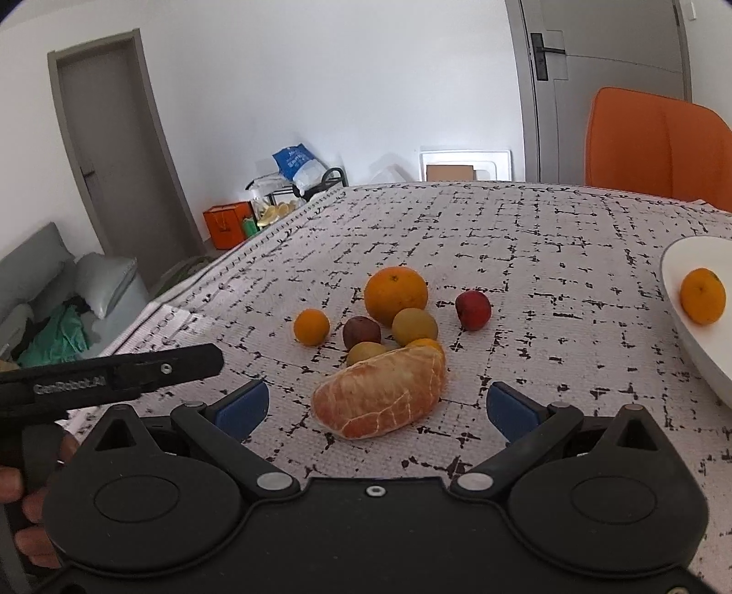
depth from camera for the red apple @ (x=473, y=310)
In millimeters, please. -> Approx. 207 millimeters.
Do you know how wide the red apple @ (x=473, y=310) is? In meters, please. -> Approx. 0.023 meters.
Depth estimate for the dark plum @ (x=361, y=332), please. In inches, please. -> Approx. 8.2 inches.
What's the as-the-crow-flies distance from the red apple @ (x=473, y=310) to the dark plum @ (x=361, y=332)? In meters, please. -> Approx. 0.071 meters.
